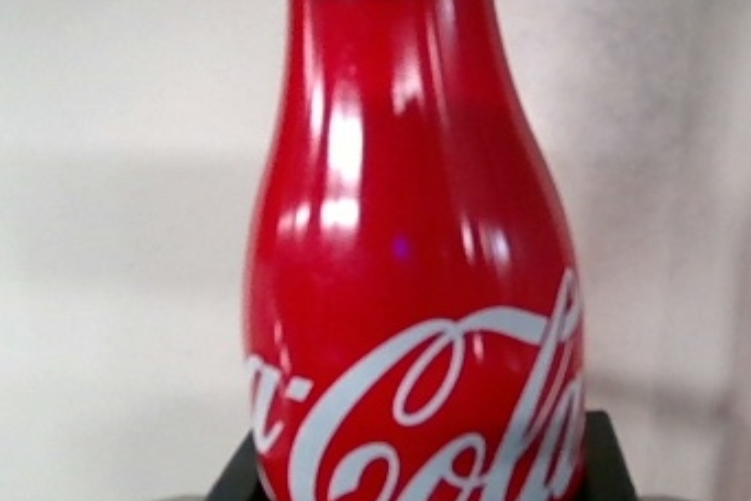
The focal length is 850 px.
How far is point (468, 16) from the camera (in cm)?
10.8
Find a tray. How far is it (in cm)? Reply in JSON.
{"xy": [20, 335], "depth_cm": 22.7}
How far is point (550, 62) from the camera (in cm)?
18.8
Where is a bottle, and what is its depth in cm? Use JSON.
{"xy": [411, 297], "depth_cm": 10.5}
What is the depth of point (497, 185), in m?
0.108
